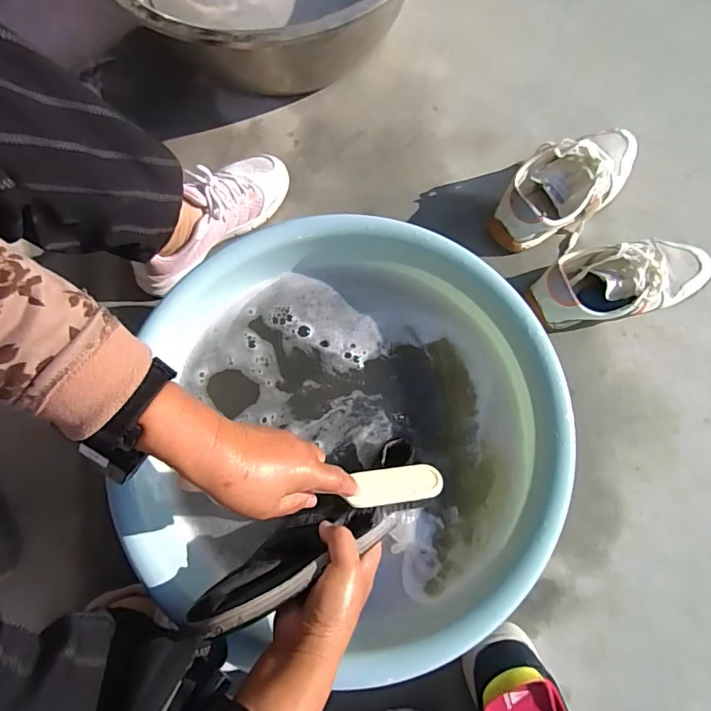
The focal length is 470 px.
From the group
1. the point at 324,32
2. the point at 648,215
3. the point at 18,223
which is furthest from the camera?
the point at 648,215

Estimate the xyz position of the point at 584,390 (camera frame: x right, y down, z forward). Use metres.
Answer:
(0.298, 0.045, 0.614)

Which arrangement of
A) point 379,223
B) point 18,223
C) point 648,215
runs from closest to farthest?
1. point 18,223
2. point 379,223
3. point 648,215

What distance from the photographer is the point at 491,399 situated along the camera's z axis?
1.675 feet

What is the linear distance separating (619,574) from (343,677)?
1.173 ft

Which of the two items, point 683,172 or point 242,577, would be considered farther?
point 683,172

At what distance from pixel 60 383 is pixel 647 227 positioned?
0.735 metres

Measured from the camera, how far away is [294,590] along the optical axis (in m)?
0.370

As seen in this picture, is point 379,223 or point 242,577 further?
point 379,223

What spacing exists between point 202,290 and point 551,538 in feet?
1.363

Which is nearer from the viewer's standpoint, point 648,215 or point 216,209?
point 216,209

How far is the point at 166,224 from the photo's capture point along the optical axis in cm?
55.2

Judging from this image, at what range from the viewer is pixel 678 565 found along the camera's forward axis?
556 mm

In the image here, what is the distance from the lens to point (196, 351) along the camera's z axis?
529mm

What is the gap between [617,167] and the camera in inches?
25.30

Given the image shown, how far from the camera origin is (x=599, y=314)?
0.580 m

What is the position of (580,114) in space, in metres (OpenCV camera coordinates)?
(0.343, -0.369, 0.721)

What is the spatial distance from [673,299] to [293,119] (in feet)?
1.954

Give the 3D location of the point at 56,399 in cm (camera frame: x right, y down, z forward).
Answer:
(-18.5, 2.8, 29.3)

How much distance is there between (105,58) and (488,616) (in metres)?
0.937

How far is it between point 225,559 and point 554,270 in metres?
0.503

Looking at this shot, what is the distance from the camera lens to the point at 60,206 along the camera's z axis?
16.91 inches

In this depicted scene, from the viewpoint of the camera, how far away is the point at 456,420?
51.3cm
